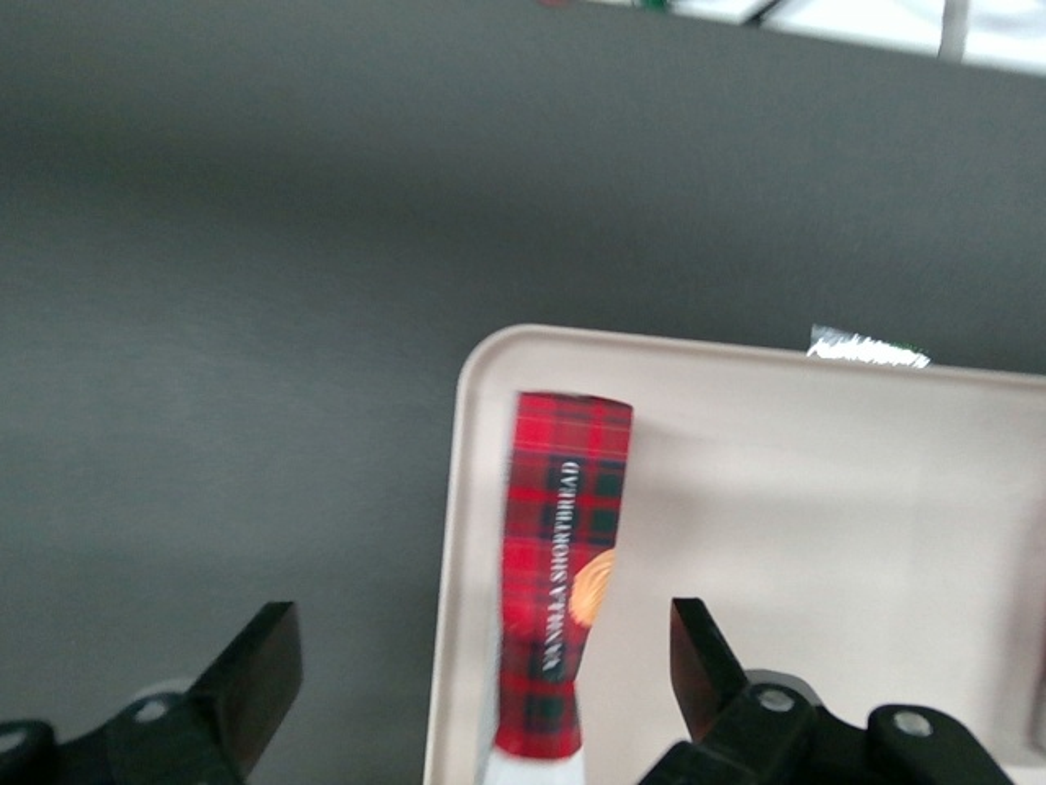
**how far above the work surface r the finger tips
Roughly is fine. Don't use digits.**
one hundred fifty millimetres

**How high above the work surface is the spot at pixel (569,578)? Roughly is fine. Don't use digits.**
one hundred seven millimetres

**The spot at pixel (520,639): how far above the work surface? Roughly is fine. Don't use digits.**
one hundred six millimetres

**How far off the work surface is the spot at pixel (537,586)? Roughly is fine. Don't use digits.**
one hundred six millimetres

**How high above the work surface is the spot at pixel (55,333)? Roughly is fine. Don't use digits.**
zero millimetres

